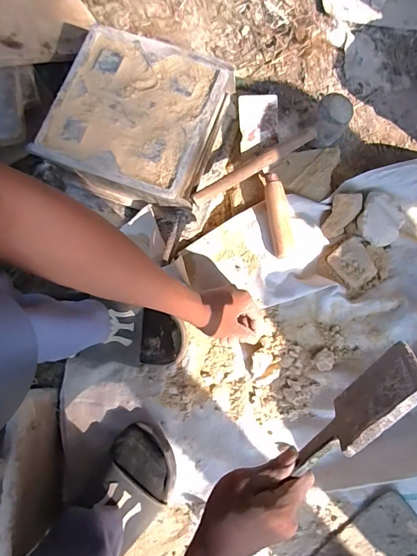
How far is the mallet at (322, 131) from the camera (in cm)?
57.6
